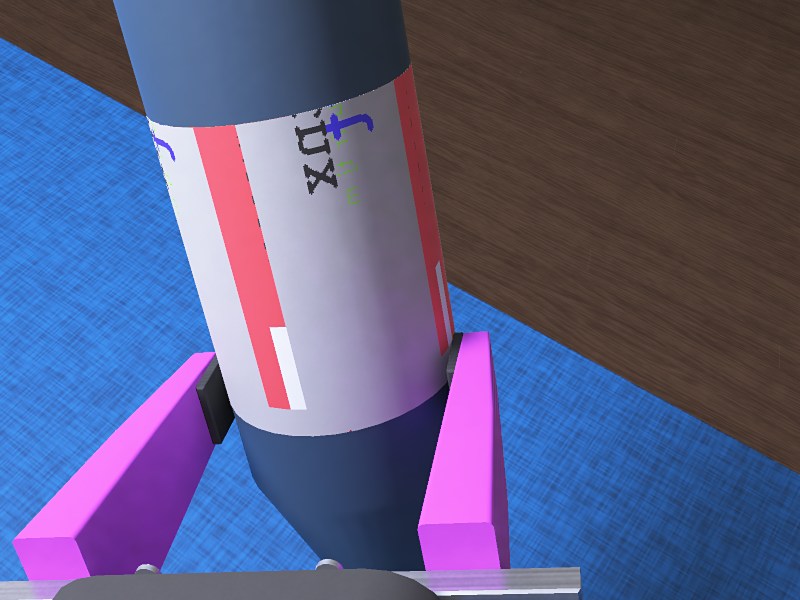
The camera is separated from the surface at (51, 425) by 45.7 centimetres.
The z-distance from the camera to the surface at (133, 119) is 58.3 centimetres.
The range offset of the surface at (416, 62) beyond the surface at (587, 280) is 30.9 centimetres.
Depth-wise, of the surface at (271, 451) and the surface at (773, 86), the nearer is the surface at (271, 451).
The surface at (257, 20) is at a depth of 18.1 centimetres.
